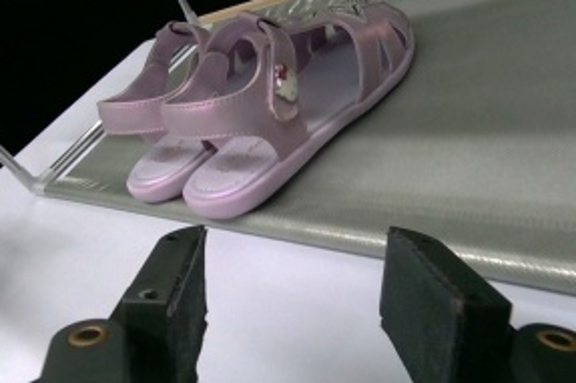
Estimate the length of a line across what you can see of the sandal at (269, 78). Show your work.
Real size ~ 7.9 cm
Edge pixels: (226, 29), (323, 140)
Size in the image = sqrt((323 - 226)**2 + (140 - 29)**2) = 147 px
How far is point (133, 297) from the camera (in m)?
0.072
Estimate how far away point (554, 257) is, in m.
0.131
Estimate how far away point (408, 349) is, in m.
0.088
